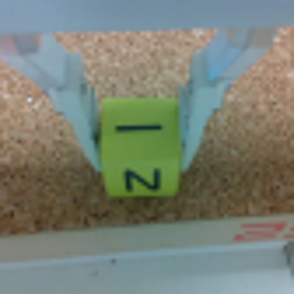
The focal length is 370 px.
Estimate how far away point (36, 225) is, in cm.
17.3
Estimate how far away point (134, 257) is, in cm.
27.4
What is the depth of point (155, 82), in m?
0.220
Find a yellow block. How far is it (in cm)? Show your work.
Pixel: (141, 145)
Opposite edges: (141, 99), (141, 194)
Size in the image = 194 − 99 = 95 px
True size ≈ 4.3 cm
Depth = focal length × true size ÷ size in the image = 370 × 4.3 ÷ 95 = 16.7 cm
